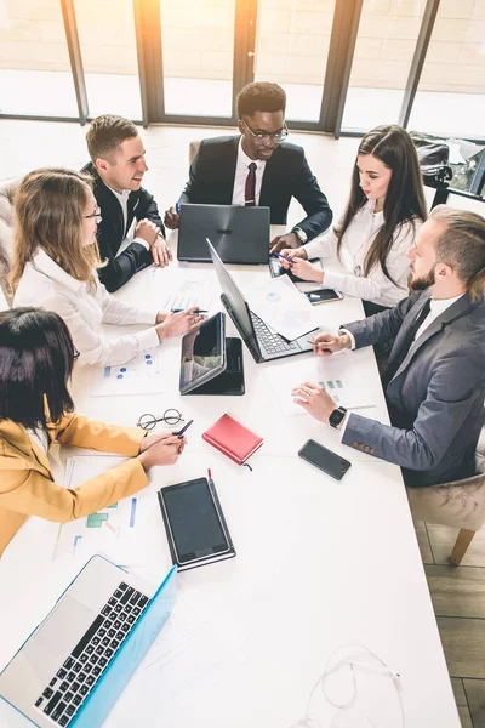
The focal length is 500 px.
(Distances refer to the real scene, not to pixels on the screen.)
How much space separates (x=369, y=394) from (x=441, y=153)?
2.34m

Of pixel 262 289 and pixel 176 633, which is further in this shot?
pixel 262 289

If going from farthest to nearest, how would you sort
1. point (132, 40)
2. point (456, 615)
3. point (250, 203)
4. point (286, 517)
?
point (132, 40) → point (250, 203) → point (456, 615) → point (286, 517)

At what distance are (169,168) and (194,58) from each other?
142cm

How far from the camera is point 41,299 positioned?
161 centimetres

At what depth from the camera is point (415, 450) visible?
1456mm

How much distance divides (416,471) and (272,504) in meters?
0.60

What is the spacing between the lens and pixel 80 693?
0.94 metres

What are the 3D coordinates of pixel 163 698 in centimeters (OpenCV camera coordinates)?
(-16, 69, 103)

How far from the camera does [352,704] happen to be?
1031 millimetres

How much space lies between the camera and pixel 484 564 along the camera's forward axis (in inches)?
80.3

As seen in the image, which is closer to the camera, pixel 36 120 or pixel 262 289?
pixel 262 289

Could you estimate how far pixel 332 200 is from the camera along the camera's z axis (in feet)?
14.6

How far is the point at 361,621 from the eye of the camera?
115cm

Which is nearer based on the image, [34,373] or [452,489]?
[34,373]

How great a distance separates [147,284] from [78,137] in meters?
3.81

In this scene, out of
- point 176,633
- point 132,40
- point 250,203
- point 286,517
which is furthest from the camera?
point 132,40

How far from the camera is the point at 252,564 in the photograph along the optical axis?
1.24m

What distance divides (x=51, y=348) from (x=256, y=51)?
16.2 ft

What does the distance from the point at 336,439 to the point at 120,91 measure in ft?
17.9

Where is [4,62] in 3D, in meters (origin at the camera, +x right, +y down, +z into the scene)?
(-2.58, -3.27, 5.39)

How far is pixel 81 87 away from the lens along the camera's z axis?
17.0ft

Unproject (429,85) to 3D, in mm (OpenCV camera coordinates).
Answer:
(2001, -2973, 5312)
